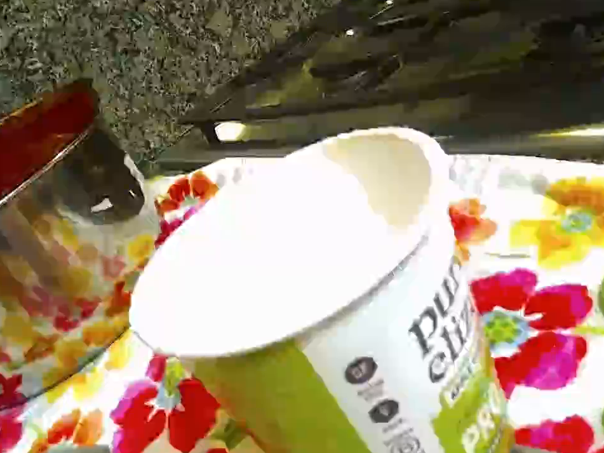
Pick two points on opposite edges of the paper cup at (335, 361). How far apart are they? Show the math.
True size ≈ 6.5 cm
Opposite edges: (258, 442), (454, 239)
Size in pixels = sqrt((454 - 258)^2 + (442 - 239)^2) = 282 px
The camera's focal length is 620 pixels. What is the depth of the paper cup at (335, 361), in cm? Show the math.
Distance from the camera = focal length * true size / size in pixels = 620 * 6.5 / 282 = 14.3 cm
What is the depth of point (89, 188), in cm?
32.9
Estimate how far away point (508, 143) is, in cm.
32.4
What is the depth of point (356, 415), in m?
0.135
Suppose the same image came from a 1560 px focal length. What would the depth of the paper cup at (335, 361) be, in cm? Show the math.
Distance from the camera = focal length * true size / size in pixels = 1560 * 6.5 / 282 = 36.0 cm
